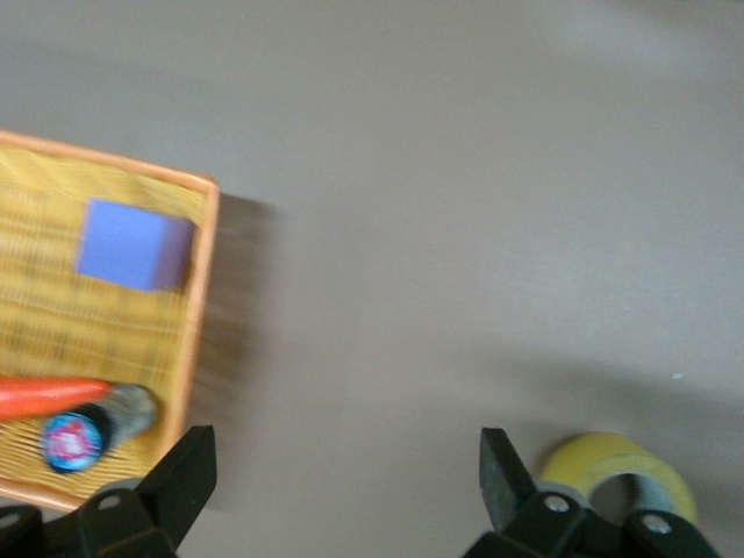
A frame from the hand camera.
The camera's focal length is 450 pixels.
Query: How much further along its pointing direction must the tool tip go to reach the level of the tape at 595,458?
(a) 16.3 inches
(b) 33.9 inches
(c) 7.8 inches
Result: c
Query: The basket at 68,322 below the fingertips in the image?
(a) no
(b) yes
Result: a
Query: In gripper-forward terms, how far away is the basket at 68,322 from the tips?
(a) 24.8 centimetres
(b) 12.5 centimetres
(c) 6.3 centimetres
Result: a
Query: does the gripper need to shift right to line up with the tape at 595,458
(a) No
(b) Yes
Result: b
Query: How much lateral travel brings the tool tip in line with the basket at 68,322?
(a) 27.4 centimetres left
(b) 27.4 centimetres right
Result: a
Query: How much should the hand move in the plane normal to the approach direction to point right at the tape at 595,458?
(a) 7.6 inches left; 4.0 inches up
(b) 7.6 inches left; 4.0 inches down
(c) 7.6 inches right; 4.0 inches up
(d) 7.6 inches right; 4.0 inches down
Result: d
